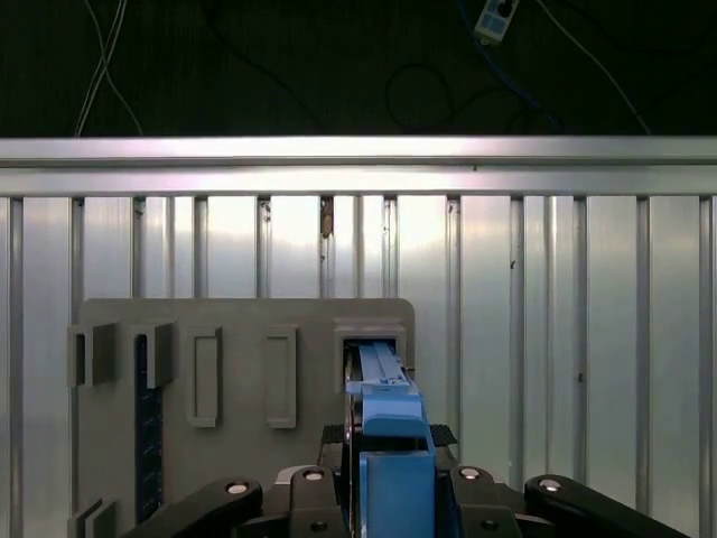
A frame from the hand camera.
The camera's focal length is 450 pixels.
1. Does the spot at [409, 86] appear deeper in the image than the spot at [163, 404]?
Yes
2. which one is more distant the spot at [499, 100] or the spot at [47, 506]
The spot at [499, 100], I'd say.
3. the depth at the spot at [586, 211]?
278 mm.
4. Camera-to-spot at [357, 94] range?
1115 mm, roughly.
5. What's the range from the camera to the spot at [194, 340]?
It's about 262 mm away.
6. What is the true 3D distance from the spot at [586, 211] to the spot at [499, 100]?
Roughly 947 mm in a straight line.
